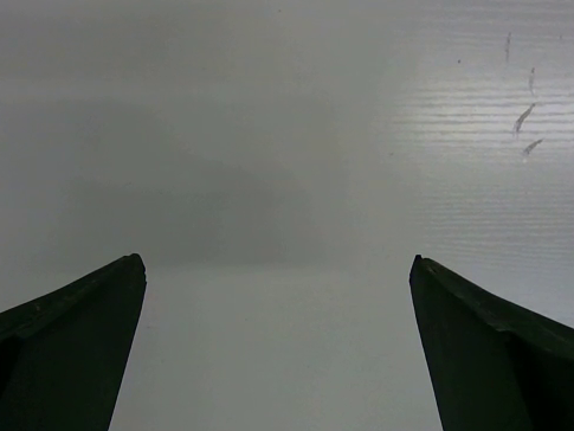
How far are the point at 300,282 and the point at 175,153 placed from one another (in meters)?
0.11

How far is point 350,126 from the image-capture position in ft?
0.84

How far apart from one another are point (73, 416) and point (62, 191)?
8.19 inches

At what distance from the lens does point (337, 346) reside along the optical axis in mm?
293

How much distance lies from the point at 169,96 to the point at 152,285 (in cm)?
11.7

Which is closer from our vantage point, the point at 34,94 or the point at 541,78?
the point at 541,78

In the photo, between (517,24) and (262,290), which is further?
(262,290)

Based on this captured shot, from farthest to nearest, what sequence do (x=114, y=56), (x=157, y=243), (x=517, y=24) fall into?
(x=157, y=243) → (x=114, y=56) → (x=517, y=24)

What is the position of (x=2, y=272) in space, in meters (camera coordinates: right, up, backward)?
(-0.184, -0.037, -0.302)

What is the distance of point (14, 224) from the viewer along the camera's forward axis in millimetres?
292

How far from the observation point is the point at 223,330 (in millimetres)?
298

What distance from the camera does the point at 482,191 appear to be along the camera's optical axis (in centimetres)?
25.9

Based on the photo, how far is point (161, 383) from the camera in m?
0.31

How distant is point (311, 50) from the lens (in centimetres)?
24.8

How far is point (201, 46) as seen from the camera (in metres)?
0.25

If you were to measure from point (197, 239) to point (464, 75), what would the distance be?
178mm

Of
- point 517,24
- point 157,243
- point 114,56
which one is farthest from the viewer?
point 157,243

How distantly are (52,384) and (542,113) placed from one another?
0.25 m

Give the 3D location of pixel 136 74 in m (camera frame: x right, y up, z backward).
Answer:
(-0.084, 0.079, -0.260)

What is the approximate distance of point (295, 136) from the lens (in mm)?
261

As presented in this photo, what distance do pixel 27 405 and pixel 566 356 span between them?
93 millimetres

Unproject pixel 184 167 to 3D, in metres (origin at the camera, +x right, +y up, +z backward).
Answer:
(-0.060, 0.028, -0.272)
